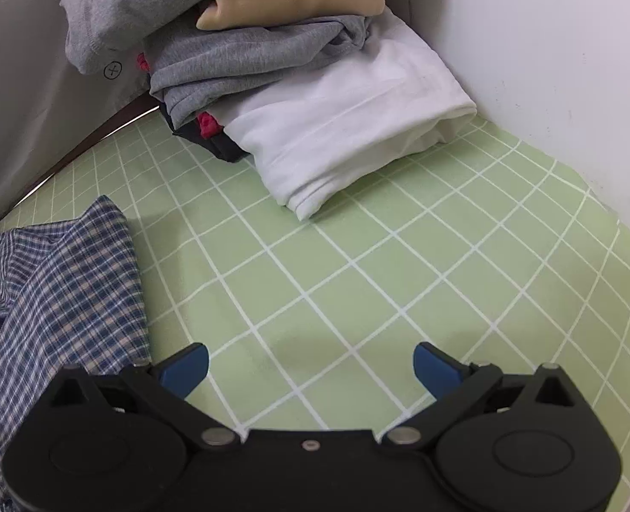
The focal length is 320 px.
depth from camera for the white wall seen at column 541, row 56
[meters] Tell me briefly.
0.189 meters.
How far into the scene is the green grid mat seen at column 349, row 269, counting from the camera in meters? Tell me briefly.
I'd say 0.201 meters.
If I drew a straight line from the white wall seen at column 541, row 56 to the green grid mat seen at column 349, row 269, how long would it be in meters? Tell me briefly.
That's roughly 0.270 meters.
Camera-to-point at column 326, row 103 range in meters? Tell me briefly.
About 0.205 meters from the camera.
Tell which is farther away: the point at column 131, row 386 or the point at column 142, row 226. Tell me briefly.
The point at column 142, row 226, it's more distant.
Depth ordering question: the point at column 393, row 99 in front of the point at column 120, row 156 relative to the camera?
yes
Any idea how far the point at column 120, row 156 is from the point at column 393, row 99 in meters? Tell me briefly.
0.329 meters
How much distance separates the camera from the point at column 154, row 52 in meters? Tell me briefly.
Maybe 0.190 meters.
